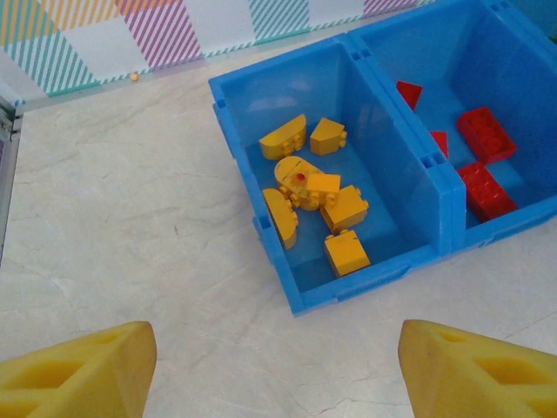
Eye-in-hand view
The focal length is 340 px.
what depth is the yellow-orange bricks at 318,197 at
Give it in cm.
33.7 cm

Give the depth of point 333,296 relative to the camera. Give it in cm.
29.9 cm

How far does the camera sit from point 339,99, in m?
0.404 m

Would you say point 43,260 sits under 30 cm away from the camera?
Nope

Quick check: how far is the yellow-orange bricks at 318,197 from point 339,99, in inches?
5.5 in

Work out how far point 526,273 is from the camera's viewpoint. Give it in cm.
33.9 cm

